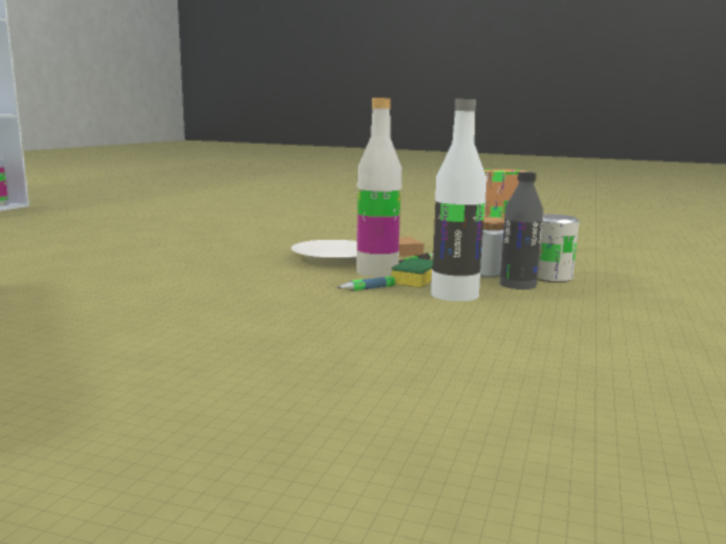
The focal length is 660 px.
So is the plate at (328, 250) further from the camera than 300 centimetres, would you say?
no

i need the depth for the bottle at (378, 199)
about 112.5 centimetres

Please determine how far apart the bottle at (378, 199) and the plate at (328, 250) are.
about 23.9 centimetres

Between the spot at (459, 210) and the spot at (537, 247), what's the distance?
about 18.2 centimetres

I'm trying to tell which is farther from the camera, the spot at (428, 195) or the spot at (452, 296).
the spot at (428, 195)

